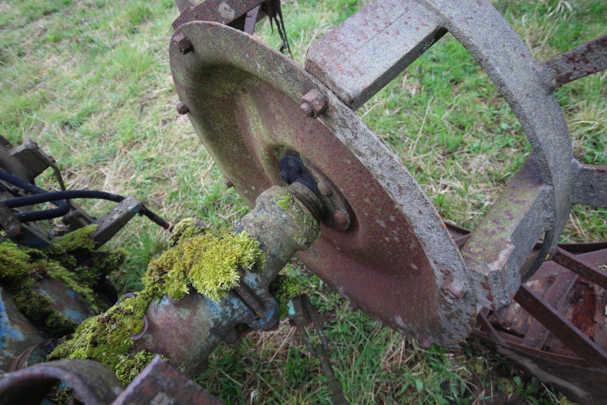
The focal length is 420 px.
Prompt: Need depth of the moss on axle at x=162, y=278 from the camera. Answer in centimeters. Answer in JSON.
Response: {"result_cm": 67.8}

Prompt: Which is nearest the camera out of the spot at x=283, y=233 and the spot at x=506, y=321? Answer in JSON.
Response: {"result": "spot at x=283, y=233"}

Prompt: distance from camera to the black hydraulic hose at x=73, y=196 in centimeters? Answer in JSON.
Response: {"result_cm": 90.9}

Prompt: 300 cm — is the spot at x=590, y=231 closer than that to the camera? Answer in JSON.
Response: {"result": true}

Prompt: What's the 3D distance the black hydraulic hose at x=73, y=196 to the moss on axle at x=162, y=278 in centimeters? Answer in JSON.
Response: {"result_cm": 38.0}

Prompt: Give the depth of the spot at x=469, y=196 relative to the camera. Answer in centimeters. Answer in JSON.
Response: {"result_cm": 119.4}

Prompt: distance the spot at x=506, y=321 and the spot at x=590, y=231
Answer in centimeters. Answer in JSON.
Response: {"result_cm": 34.7}

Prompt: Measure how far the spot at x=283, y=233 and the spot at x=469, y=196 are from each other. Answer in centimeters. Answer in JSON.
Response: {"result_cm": 69.1}

